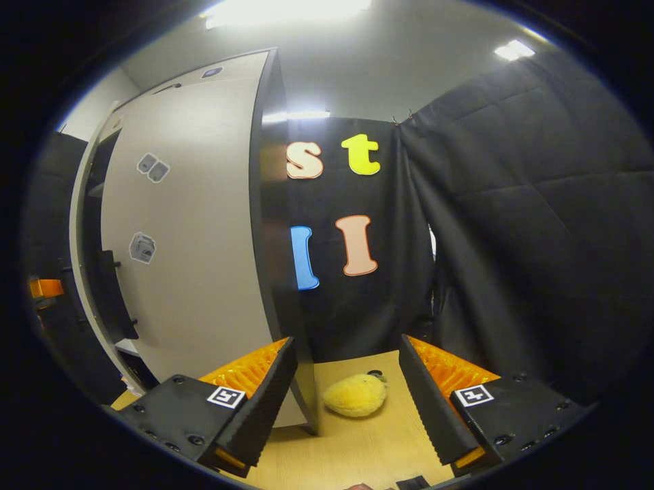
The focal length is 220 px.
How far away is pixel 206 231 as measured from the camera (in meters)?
0.255

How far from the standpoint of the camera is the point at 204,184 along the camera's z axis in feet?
0.813

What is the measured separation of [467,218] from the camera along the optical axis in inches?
25.75

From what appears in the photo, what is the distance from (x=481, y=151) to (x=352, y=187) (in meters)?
0.581

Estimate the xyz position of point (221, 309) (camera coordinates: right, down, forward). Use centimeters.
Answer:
(-15.2, 10.2, 26.7)

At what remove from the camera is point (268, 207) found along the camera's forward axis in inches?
12.46

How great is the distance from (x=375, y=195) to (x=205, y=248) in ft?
2.772

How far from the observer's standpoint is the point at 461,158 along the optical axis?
0.624 meters

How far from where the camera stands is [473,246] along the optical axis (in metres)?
0.656

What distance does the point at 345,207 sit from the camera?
936mm

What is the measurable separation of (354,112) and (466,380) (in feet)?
4.346

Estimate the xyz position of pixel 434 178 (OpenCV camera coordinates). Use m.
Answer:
(0.449, -0.324, 0.791)

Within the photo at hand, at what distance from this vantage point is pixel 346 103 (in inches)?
39.57

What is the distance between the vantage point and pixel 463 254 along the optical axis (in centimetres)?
69.6

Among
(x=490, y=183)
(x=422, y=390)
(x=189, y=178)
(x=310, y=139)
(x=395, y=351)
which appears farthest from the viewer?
(x=310, y=139)

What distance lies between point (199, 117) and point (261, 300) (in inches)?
12.98

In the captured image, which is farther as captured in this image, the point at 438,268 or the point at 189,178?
the point at 438,268

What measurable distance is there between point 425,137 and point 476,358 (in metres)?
1.115

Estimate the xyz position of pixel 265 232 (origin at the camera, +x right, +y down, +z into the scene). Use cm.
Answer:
(-8.5, -2.0, 28.8)

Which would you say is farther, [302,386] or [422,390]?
[302,386]

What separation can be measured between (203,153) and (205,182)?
0.166 feet

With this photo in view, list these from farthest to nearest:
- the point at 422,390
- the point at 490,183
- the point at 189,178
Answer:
the point at 490,183 → the point at 189,178 → the point at 422,390

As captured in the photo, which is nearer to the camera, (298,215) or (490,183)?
(490,183)
